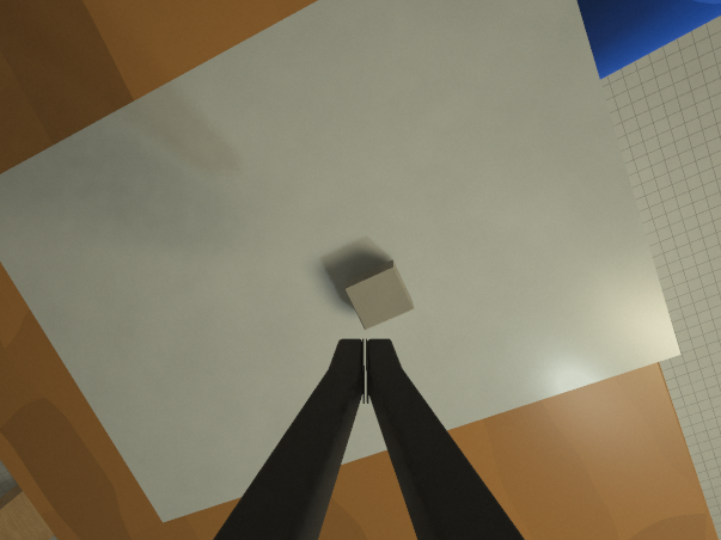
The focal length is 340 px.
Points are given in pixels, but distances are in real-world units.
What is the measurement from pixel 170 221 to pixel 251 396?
140mm

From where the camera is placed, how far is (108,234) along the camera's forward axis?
238 mm

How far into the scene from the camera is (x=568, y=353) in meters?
0.234

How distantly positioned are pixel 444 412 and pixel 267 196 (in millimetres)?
198

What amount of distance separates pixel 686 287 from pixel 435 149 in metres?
1.022

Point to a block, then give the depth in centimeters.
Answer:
(378, 295), 21.3 centimeters

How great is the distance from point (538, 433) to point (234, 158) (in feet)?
0.938

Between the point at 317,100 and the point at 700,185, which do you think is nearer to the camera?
the point at 317,100

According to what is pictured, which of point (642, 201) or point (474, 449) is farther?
point (642, 201)

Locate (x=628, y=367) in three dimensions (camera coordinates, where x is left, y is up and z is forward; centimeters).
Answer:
(-18.2, -6.6, 23.3)

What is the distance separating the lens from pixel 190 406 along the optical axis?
264mm

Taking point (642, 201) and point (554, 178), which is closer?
point (554, 178)

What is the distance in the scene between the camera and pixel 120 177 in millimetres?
229

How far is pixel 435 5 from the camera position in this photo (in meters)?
0.194

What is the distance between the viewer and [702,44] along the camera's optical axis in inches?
29.44

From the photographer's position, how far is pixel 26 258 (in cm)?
24.6

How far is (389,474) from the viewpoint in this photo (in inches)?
10.43

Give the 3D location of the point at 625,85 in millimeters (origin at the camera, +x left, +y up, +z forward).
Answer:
(-608, 424, 775)
